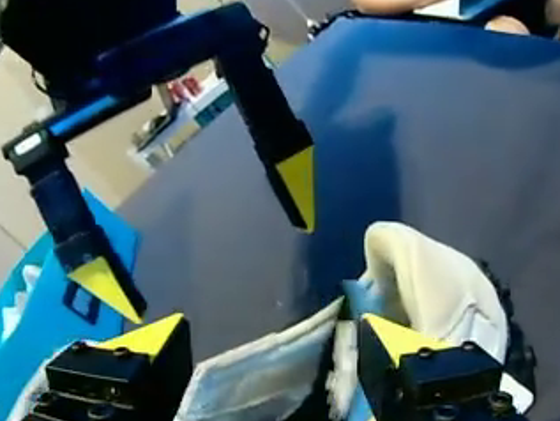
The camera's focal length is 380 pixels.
Input: I want to know how far the surface at (486, 62) is from the camera. In centimetres, please. Roughly is fine. Don't use digits.
Output: thirty-six centimetres
Input: Please report the distance between the lens and the surface at (426, 232). In centimetres, please. Roughly is fine. Don't use digits.
Output: twenty-seven centimetres
Input: Report the point-to-point distance between the surface at (465, 174) and the surface at (168, 55). In centimetres, please. Roughly is fine. Don't use digits.
Output: twenty-five centimetres
Input: Give me the depth of the surface at (430, 377). In centimetres, please. Roughly is fine. Don't use digits.
Output: seven centimetres
Input: Report the depth value at the surface at (168, 55). In centimetres, please. Roughly is fine. Don't use digits.
Output: fifteen centimetres
Input: how far away is the surface at (271, 225) from the camera in this shot
In centimetres, please. Roughly is fine. Don't use digits.
Output: forty-two centimetres
Input: Depth estimate for the surface at (465, 174), please. In centimetres, please. Roughly is fine. Don't use digits.
Output: twenty-eight centimetres
Input: Tell me how far into the scene the surface at (98, 115) sits, measured from the camera. In centimetres, please. Roughly is fine. Don't use digits.
Output: fifteen centimetres
